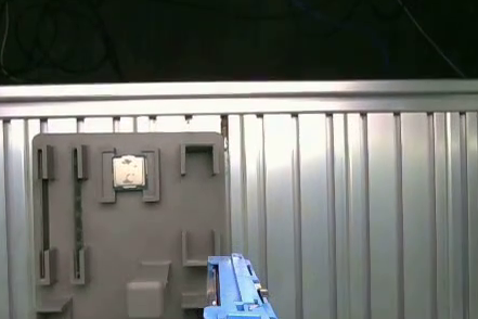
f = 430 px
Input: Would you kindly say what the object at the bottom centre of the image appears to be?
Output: A blue gripper or tool part
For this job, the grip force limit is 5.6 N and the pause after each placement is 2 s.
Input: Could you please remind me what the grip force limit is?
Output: 5.6 N
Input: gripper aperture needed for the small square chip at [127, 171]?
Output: 3.3 cm.
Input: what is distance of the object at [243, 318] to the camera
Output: 13.9 cm.
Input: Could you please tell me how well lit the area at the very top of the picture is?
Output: Very dark, almost black
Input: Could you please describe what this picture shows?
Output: A grey fixture plate holding a small square silver chip sits on a ribbed metal surface, with a blue gripper-like part at the bottom and a dark background behind.
